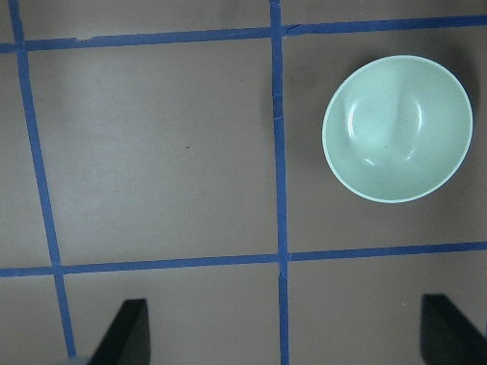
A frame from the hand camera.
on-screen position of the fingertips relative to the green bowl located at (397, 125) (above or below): below
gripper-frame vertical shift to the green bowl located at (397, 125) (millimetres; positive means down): -45
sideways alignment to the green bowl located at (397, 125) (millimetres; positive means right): +136
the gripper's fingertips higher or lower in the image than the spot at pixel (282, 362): higher
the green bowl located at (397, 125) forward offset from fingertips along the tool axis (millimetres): 297
